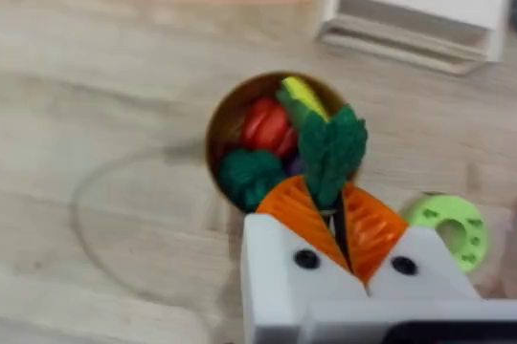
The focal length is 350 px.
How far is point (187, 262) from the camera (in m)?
0.387
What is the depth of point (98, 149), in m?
0.391
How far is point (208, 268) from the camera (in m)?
0.387
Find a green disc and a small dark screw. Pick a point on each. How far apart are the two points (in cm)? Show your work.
Green disc: pixel (444, 213), depth ~ 38.0 cm
Small dark screw: pixel (306, 258), depth ~ 11.5 cm
Difference across the image ~ 20.7 cm
Depth difference = 38.0 - 11.5 = 26.5 cm
Straight-line distance = sqrt(difference across the image**2 + depth difference**2) = sqrt(20.7**2 + 26.5**2) = 33.6 cm
